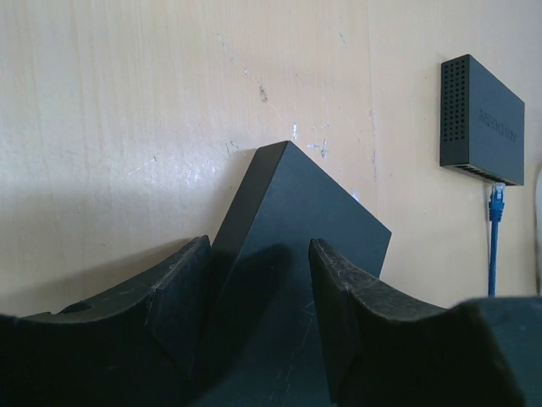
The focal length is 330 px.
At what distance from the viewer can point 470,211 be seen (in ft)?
1.120

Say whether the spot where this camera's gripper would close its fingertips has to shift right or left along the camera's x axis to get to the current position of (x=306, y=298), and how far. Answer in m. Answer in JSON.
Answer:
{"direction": "right", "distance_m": 0.022}

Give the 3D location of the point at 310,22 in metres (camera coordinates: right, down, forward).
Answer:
(0.023, -0.113, 0.200)

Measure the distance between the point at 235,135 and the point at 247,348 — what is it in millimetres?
99

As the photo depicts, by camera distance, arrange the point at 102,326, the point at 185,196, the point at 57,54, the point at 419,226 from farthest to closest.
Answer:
the point at 419,226 → the point at 185,196 → the point at 57,54 → the point at 102,326

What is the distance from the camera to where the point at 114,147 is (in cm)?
13.0

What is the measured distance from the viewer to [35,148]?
114 mm

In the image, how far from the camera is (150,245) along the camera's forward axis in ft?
0.452

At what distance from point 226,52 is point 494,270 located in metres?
0.373

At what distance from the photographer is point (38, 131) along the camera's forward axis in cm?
11.4

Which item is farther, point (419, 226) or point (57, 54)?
point (419, 226)

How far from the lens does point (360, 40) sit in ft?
0.755

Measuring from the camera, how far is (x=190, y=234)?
149 mm

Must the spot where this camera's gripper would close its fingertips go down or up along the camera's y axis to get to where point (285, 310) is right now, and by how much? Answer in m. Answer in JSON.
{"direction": "down", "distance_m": 0.030}

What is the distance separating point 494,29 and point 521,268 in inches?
12.13

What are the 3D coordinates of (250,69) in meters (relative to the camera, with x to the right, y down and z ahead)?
(-0.012, -0.072, 0.171)

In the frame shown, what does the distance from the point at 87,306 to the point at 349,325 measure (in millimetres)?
59

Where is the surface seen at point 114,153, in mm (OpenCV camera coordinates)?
(-62, -21, 130)

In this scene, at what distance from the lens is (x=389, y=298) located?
0.080 m

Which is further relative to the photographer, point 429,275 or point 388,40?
point 429,275

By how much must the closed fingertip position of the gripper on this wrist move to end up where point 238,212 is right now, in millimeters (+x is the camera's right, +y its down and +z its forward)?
(-10, -14, 3)

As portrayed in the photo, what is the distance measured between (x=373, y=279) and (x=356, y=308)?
0.026 meters

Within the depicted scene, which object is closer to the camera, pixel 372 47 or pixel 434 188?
pixel 372 47

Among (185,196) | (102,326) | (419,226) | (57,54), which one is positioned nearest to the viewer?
(102,326)

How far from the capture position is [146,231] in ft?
0.449

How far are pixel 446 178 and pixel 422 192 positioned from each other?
4.9cm

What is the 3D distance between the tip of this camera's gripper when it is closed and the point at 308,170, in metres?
0.042
